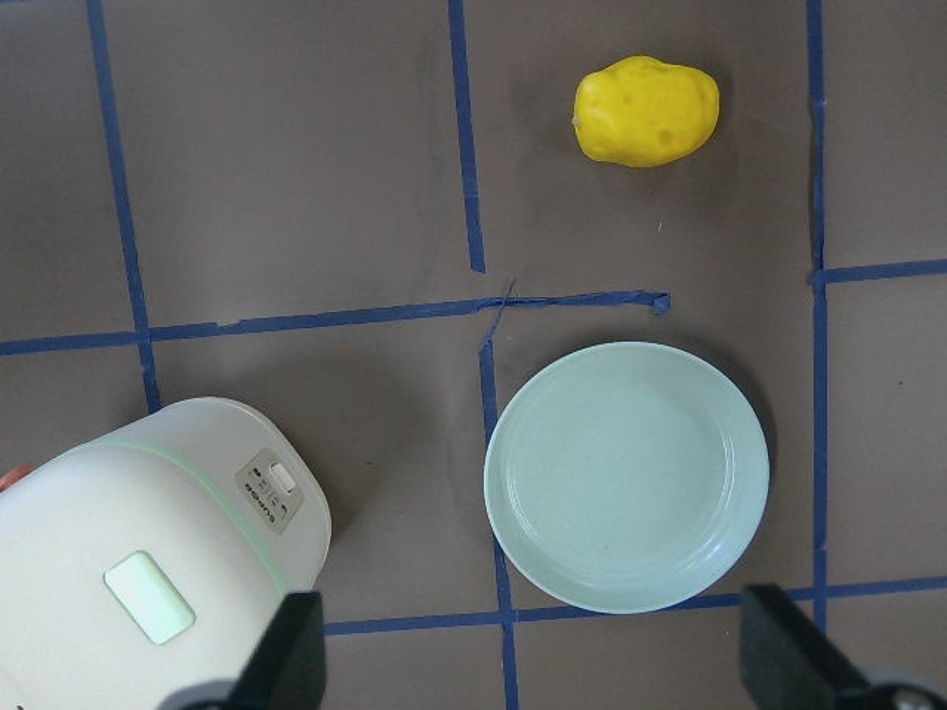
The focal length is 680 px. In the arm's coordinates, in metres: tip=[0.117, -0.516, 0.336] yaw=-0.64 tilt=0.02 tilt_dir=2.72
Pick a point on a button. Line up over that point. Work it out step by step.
Button: pixel (277, 469)
Spot straight below the gripper: (506, 388)
Offset right in the picture ≈ -0.147 m
Offset up in the picture ≈ -0.039 m
Picture right, in the arm's axes = (cos(yaw), sin(yaw)) = (cos(-0.64), sin(-0.64)) = (0.802, -0.597)
Picture up, in the arm's axes = (-sin(yaw), cos(yaw)) = (0.597, 0.802)
Move = offset right × picture right + offset up × picture up = -0.147 × (0.802, -0.597) + (-0.039) × (0.597, 0.802) = (-0.141, 0.056) m
Target = tip + move = (0.117, -0.516) + (-0.141, 0.056) = (-0.024, -0.460) m
Length of the move = √((-0.141)² + 0.056²) = 0.152 m
Lined up already (within 0.02 m)? 0.152 ≥ 0.02, so no
